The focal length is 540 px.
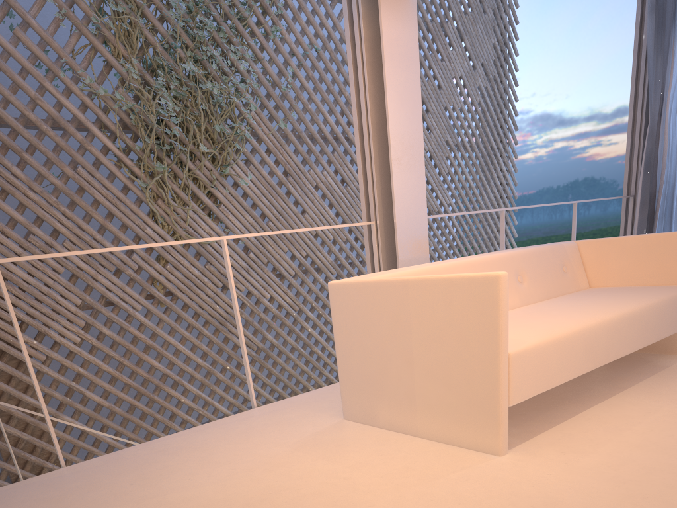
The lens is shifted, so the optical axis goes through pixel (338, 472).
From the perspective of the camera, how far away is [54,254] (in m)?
1.25

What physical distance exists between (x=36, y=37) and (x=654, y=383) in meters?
4.20

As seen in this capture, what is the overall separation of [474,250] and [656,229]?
7.47 ft

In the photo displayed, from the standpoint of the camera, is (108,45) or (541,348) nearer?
(541,348)

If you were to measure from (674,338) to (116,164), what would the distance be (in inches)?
101

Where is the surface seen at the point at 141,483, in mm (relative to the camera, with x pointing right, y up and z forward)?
(-429, -24, 1187)

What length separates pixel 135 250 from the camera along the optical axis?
2715mm

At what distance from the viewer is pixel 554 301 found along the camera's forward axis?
4.91ft

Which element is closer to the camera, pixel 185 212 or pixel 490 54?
pixel 185 212

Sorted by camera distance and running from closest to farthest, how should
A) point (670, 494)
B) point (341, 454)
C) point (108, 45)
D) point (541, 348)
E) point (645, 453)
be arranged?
point (670, 494), point (645, 453), point (541, 348), point (341, 454), point (108, 45)

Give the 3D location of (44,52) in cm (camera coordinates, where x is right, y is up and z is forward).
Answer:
(-127, 182, 236)

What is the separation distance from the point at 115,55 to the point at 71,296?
3.68 ft

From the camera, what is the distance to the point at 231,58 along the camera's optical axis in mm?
2882

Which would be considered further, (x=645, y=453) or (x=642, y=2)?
(x=642, y=2)

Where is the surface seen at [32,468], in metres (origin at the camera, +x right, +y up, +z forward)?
(-1.48, 0.02, 2.62)

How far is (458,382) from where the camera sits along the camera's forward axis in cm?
111

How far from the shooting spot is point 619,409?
49.8 inches

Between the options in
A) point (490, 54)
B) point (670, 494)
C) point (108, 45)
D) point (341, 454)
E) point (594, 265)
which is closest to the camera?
point (670, 494)

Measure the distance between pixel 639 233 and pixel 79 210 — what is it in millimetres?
3533

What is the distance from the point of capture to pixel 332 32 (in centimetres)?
330

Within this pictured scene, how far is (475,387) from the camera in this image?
1078mm

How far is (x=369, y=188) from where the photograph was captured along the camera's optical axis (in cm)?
177

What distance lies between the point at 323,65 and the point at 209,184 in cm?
271
